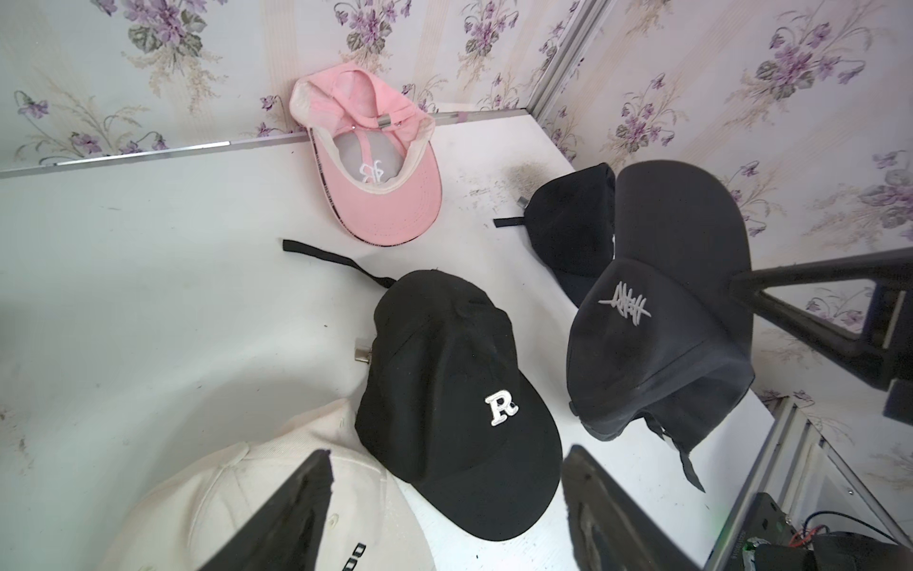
### Is 0.5 m more than the distance from the fingertips to the plain dark cap @ (486, 472)?
Yes

### Tell me the distance from the camera to the dark strap @ (293, 246).
0.380 m

### In the photo, does the dark strap @ (293, 246) appear to the left of the hand?
Yes

